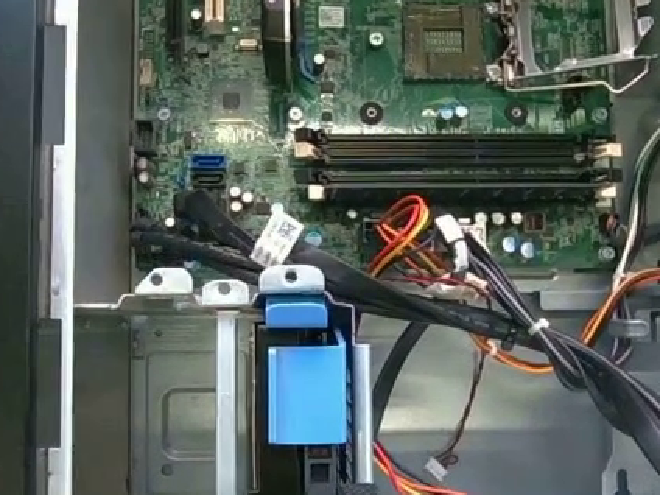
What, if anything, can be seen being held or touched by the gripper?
Nothing can be seen being held or touched by a gripper.
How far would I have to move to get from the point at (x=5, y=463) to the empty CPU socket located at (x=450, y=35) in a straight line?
28.2 centimeters
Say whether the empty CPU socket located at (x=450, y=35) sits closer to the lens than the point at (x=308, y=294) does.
no
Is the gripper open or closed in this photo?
This cannot be determined, as no gripper fingers or jaws are clearly visible in the photo.
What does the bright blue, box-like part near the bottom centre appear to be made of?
It appears to be made of plastic.
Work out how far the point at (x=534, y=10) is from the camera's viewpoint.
33.0 centimeters
